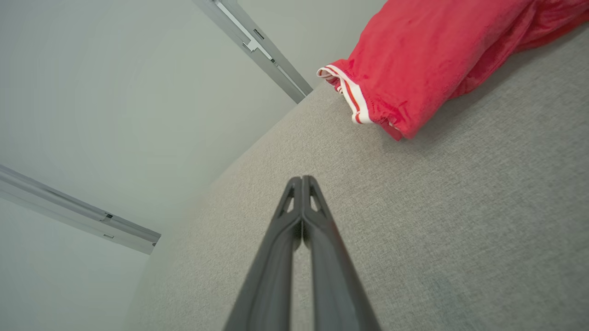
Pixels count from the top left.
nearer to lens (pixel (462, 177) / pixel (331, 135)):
Pixel (462, 177)
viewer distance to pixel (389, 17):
244 millimeters
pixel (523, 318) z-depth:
116 millimeters
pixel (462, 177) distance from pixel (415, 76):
85 millimeters
